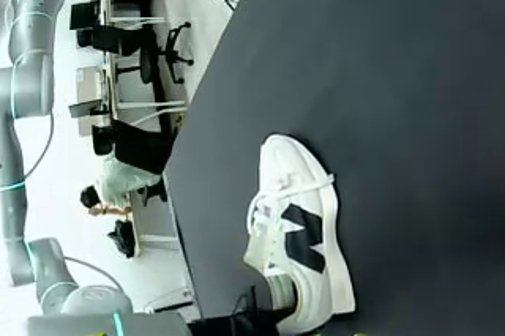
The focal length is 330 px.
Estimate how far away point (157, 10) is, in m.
4.020
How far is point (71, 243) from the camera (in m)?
3.200
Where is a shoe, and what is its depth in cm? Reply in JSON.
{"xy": [292, 250], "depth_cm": 43.8}
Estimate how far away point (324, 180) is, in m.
0.439
